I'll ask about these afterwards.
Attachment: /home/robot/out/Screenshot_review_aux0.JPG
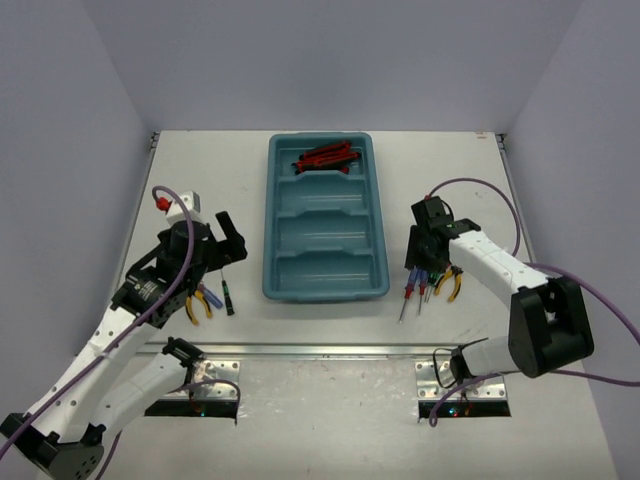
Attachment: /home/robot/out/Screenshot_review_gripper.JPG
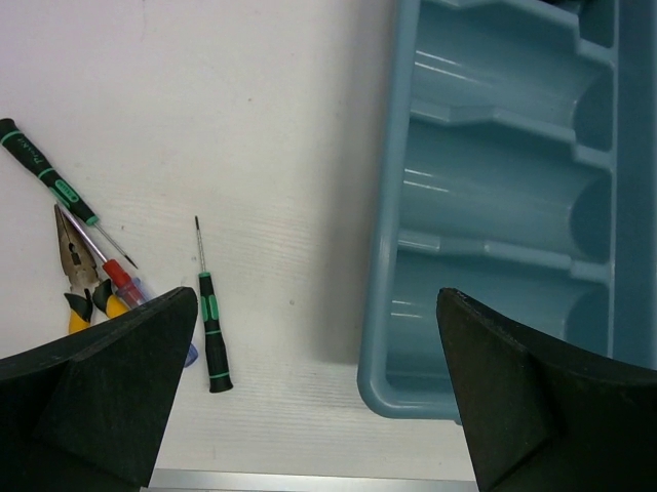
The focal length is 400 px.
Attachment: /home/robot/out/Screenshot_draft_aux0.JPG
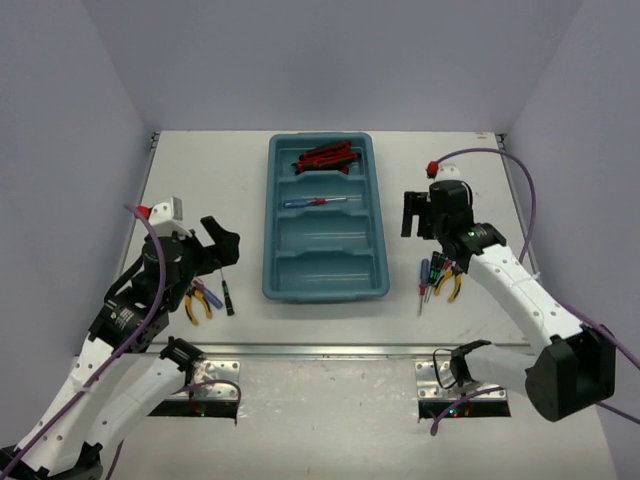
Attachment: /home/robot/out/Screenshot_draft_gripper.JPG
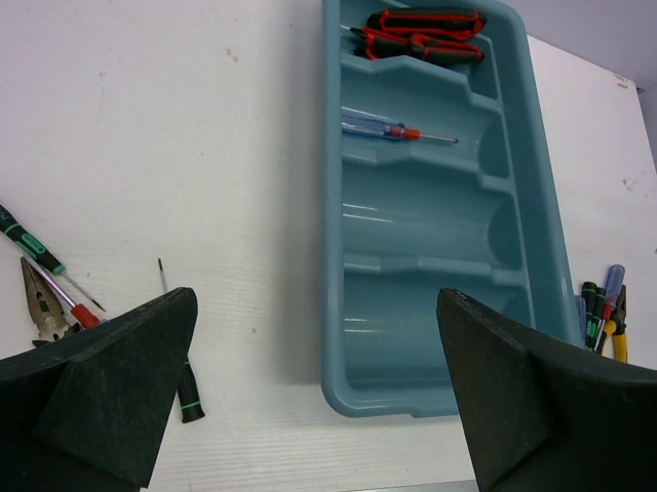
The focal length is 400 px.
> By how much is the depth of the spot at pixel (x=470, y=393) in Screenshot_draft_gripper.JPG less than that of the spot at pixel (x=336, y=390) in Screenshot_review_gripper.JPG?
24.3 centimetres
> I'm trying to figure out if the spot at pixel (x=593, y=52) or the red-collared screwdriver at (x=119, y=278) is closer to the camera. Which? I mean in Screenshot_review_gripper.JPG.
the red-collared screwdriver at (x=119, y=278)
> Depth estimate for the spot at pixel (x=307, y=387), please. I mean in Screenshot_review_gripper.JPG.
35.1 centimetres
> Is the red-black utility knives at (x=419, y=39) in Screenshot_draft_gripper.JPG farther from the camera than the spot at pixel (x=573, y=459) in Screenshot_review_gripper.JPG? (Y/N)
Y
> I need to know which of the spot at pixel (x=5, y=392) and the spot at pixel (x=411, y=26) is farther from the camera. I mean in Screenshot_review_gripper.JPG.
the spot at pixel (x=411, y=26)
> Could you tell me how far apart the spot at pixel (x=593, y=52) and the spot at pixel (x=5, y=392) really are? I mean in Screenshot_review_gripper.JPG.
54.0 centimetres
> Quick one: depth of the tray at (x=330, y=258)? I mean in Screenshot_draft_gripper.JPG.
33.5 centimetres
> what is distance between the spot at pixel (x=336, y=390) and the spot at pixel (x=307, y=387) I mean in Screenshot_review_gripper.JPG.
2.8 centimetres
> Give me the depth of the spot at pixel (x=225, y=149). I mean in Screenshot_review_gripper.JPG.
35.2 centimetres
